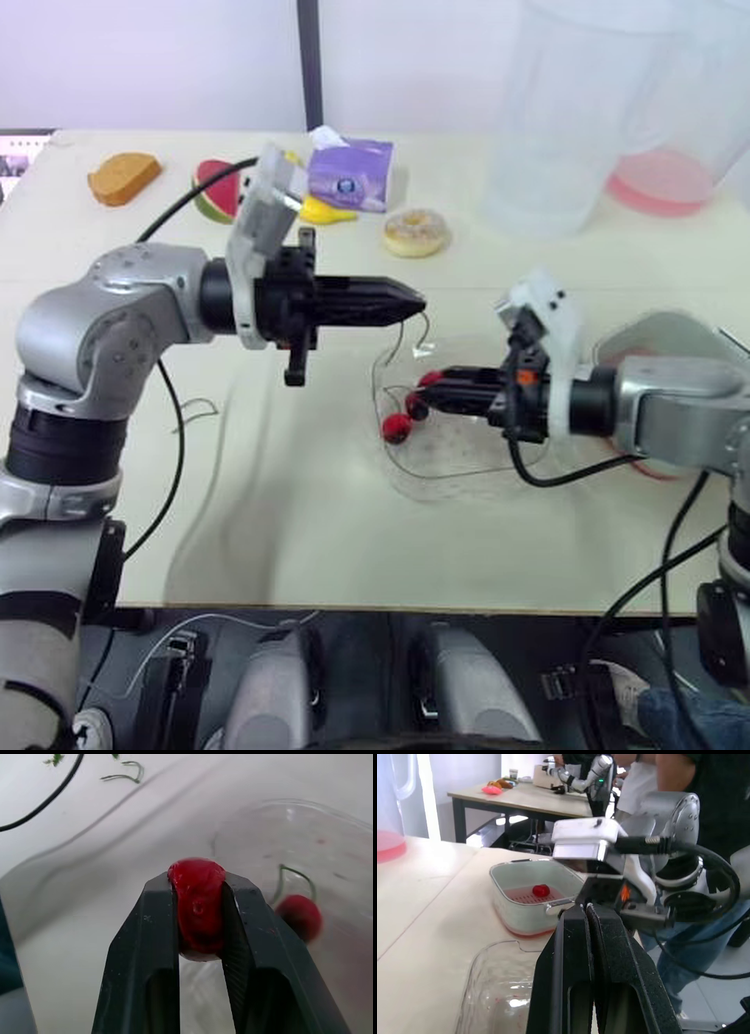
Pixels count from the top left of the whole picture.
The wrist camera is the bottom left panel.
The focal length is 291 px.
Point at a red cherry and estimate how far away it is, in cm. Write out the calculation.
Pixel: (196, 905)
Edge pixels: (196, 858), (196, 951)
Size in the image = 951 - 858 = 93 px
Actual size ≈ 2.6 cm
Distance = focal length * actual size / size in the image = 291 * 2.6 / 93 = 8.1 cm
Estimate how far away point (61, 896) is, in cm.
28.1
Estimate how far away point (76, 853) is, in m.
0.303
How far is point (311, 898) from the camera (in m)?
0.193
